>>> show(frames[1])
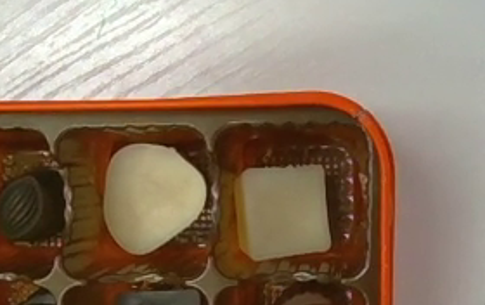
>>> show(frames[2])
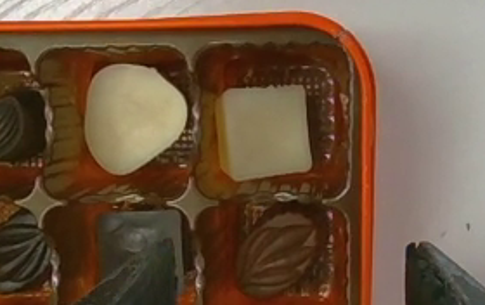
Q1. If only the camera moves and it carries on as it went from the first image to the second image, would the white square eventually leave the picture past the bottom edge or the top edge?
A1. the top edge

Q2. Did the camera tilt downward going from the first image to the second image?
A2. yes

